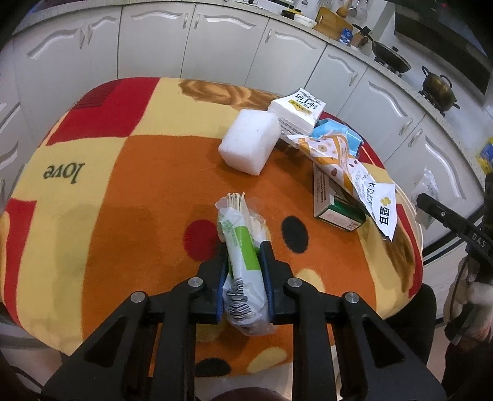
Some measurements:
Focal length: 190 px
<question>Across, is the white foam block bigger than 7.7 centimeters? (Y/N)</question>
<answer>N</answer>
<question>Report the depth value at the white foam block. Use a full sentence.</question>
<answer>The estimated depth of the white foam block from the camera is 15.9 centimeters.</answer>
